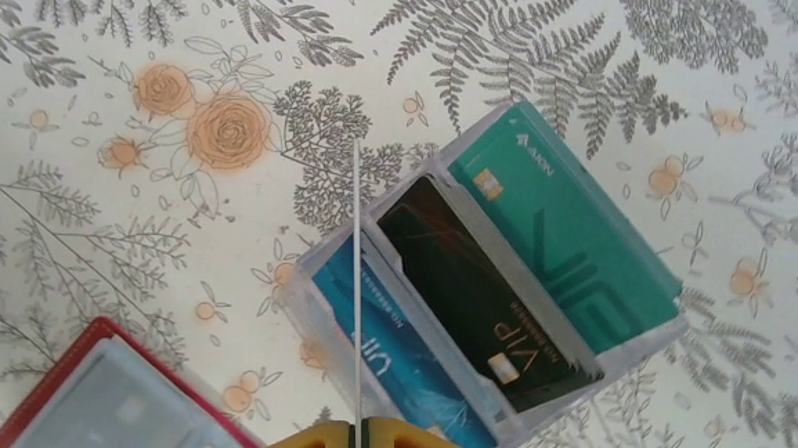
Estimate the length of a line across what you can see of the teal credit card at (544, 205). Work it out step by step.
Physical size ~ 9.0 cm
Edges: (484, 133), (648, 329)
Size in the image = sqrt((648 - 484)**2 + (329 - 133)**2) = 256 px
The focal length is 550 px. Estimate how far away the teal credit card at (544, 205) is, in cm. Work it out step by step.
Depth = focal length * physical size / size in the image = 550 * 9.0 / 256 = 19.3 cm
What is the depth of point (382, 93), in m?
0.271
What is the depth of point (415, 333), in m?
0.202
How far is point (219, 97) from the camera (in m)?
0.274
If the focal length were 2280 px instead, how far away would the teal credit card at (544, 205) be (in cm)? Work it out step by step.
Depth = focal length * physical size / size in the image = 2280 * 9.0 / 256 = 80.2 cm
